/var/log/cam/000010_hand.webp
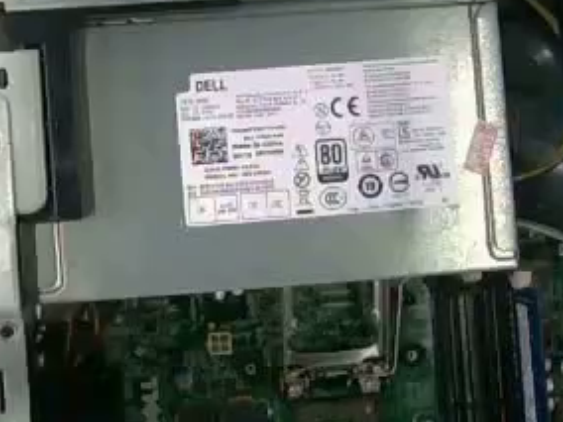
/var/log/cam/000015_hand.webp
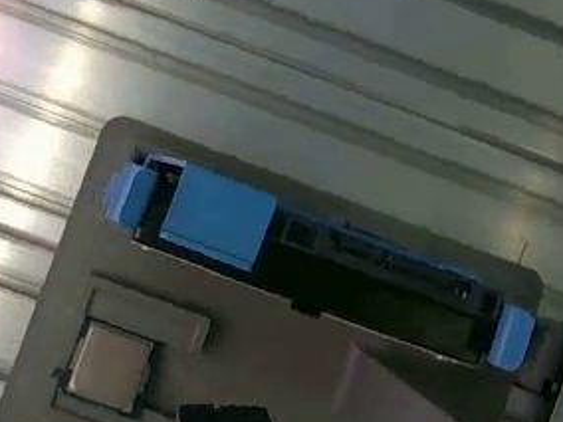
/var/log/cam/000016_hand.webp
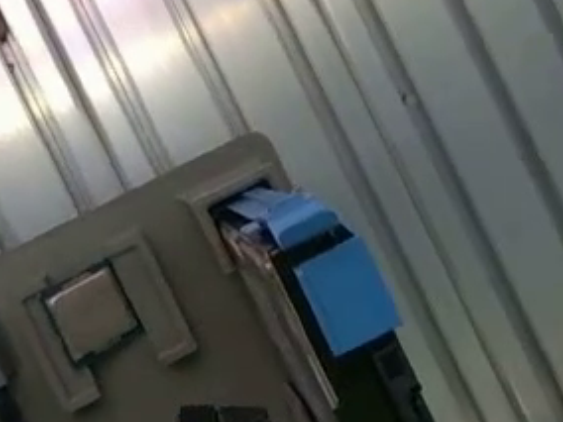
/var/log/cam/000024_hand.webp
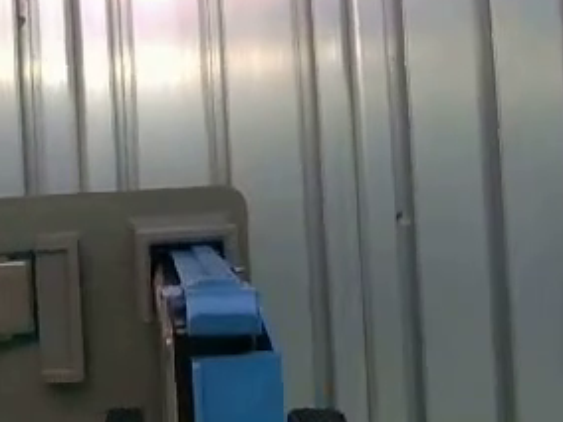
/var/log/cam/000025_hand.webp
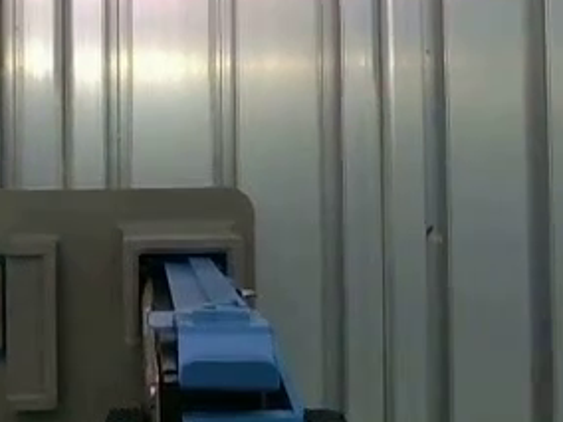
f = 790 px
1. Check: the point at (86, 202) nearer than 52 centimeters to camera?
Yes
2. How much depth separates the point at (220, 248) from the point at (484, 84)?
5.3 centimeters
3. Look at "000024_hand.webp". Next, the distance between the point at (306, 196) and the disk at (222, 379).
17.2 centimeters
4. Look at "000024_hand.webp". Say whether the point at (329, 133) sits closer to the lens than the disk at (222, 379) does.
No
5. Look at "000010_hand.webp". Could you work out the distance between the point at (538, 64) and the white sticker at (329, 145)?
20.3 centimeters
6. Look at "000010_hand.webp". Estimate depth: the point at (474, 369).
37.8 centimeters
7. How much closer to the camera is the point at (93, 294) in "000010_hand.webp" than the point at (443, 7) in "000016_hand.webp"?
16.4 centimeters
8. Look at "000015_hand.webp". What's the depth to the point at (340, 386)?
37.1 centimeters
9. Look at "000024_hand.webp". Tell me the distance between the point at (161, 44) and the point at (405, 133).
11.4 centimeters
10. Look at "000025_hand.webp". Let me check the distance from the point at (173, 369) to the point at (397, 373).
18.2 centimeters
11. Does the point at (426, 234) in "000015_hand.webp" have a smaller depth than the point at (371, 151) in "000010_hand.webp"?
No
